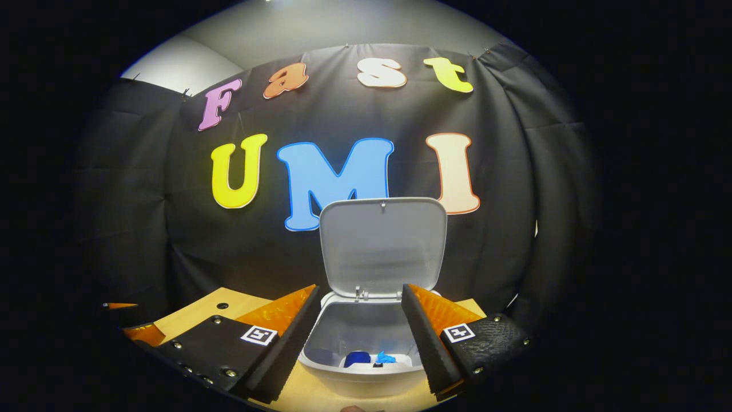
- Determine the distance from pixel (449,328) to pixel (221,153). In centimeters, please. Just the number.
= 80.0
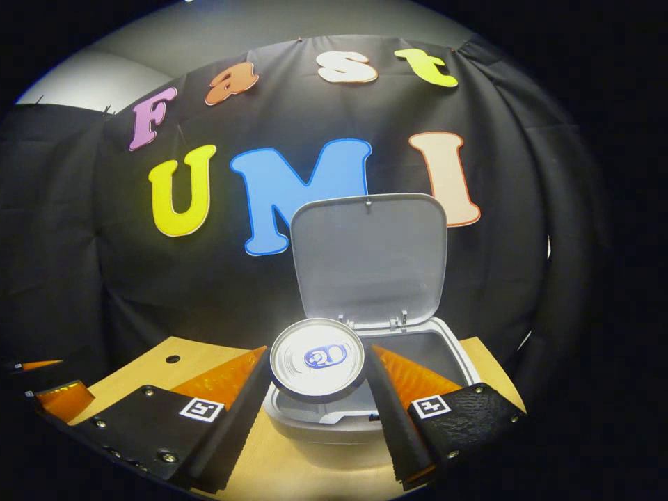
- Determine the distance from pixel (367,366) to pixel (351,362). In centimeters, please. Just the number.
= 1.2
